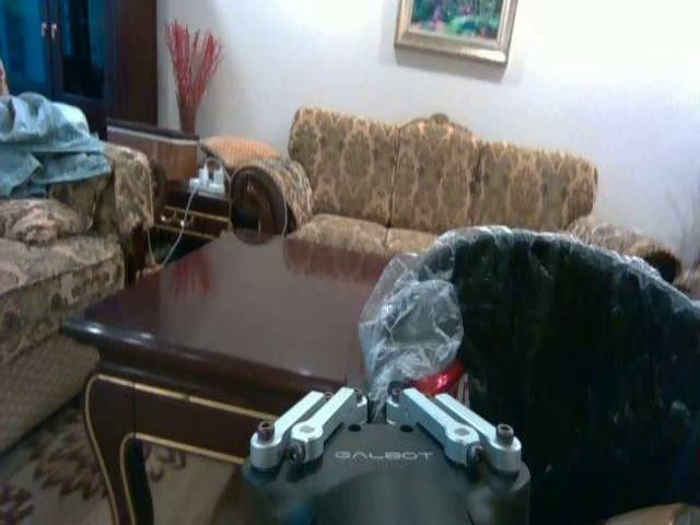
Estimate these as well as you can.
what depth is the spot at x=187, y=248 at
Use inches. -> 81.5 in
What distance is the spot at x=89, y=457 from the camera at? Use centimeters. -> 112.2 cm
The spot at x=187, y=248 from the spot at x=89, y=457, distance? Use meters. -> 1.092 m
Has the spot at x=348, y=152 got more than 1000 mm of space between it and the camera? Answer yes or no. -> Yes
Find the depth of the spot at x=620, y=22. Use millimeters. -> 2320 mm
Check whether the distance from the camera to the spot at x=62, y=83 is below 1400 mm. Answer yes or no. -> No
